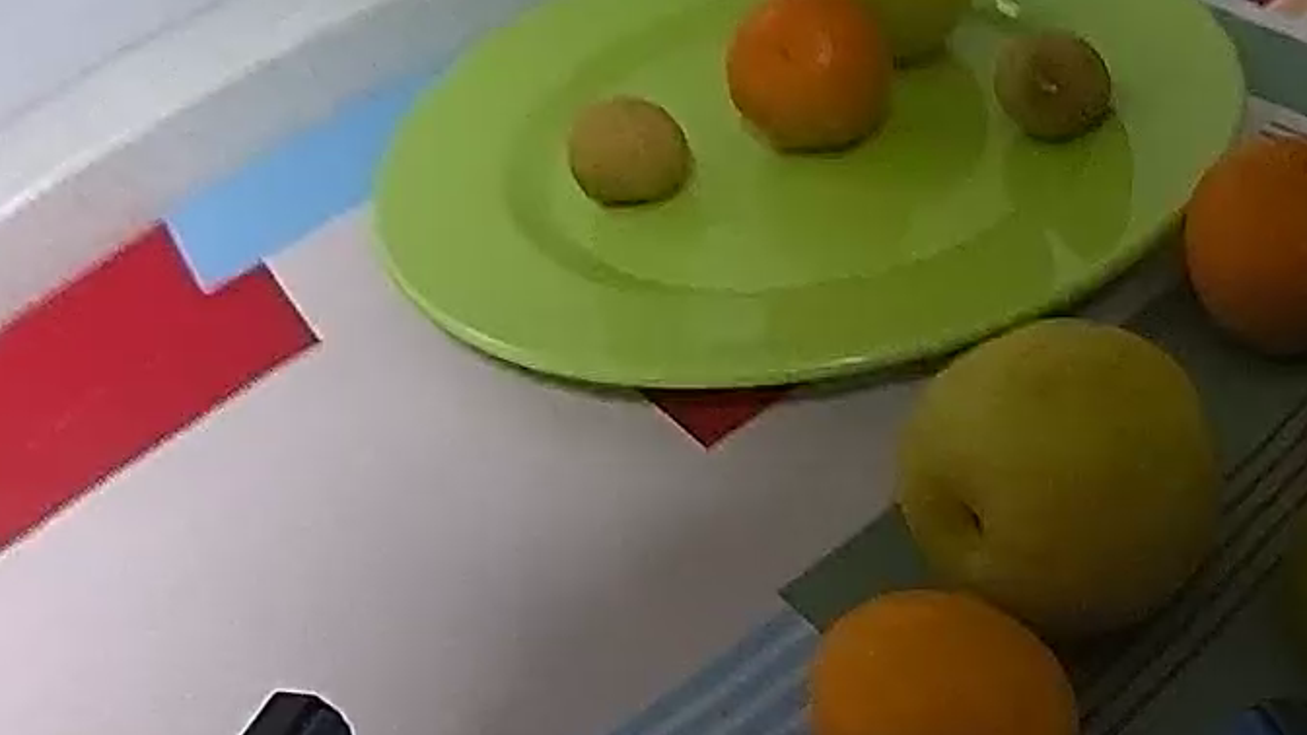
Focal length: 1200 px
Prompt: Poking the brown round fruit @ (631, 154) so it drifts away from the green apple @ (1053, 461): left or right side, as the camera sees it?
1: left 2: right
Response: 2: right

Prompt: Moving straight at a fixed speed, which of the brown round fruit @ (631, 154) or the green apple would take the camera more seconds to touch?
1: the green apple 2: the brown round fruit
Response: 2: the brown round fruit

Prompt: To centre the tangerine @ (1280, 244) by extending the frame, which side should I extend, left or right?
1: right 2: left
Response: 1: right

Prompt: In this frame rotated by 180 degrees, is the green apple to the left or right of the brown round fruit @ (631, 154)?
1: right 2: left
Response: 2: left

